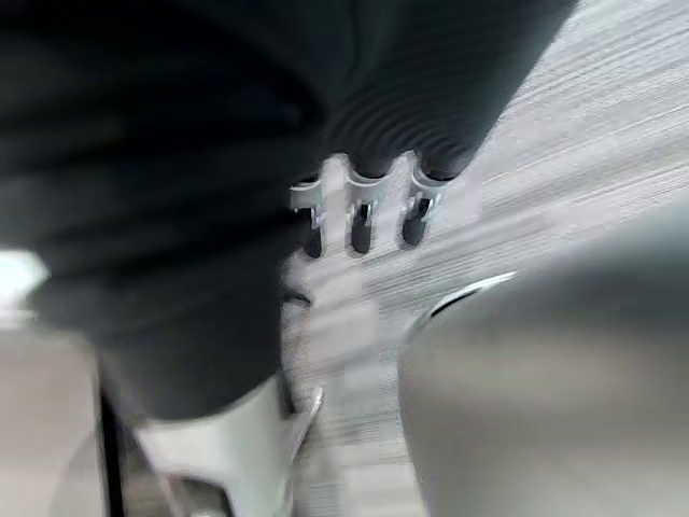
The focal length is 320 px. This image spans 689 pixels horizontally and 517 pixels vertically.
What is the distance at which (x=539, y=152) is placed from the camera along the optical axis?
0.564 metres

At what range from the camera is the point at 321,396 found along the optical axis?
2.249ft

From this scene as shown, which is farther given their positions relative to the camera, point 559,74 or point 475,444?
point 559,74

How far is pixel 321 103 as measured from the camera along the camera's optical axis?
53mm

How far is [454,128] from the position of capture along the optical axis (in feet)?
0.227

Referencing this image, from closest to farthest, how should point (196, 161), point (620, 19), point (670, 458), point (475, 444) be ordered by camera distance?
1. point (196, 161)
2. point (670, 458)
3. point (475, 444)
4. point (620, 19)

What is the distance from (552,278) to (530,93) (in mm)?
650

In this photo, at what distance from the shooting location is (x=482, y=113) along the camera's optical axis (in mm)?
67

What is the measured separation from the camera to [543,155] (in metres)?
0.562

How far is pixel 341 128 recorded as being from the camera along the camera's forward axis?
6.5 centimetres

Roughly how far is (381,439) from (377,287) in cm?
29.2

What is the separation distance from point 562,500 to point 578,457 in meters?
0.014

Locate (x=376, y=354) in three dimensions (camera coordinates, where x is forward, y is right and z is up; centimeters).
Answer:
(64.6, 8.2, -16.6)

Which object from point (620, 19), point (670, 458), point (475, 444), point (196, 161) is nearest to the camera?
point (196, 161)

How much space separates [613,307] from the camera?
0.364ft

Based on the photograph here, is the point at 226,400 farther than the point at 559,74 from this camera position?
No

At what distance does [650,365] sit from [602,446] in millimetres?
28

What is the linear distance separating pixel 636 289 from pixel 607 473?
0.202 feet

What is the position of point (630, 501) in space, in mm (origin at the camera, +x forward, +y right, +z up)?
(90, 84, -66)

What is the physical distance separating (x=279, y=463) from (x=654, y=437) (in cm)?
10.5

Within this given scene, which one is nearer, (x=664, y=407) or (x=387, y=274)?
(x=664, y=407)

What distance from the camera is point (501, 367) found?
117 mm

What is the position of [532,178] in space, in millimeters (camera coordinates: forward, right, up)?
(564, 342, 161)
